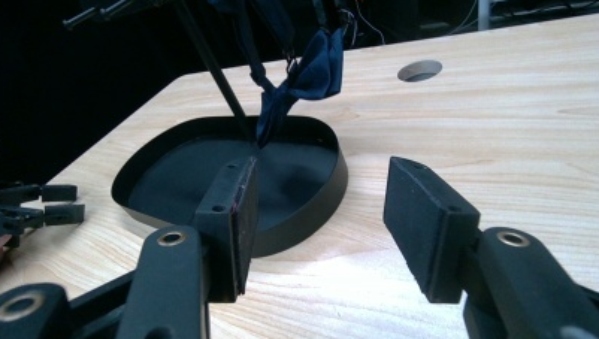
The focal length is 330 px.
**Question:** i need the depth for the spot at (x=308, y=67)
I need it in centimeters.
**Answer:** about 23.7 centimeters

**Question:** tray visible? (yes/no)
**Answer:** yes

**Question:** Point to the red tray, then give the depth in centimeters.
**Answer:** The camera can't see the red tray from here.

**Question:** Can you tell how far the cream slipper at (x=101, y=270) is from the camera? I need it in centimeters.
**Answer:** I can't see the cream slipper here.

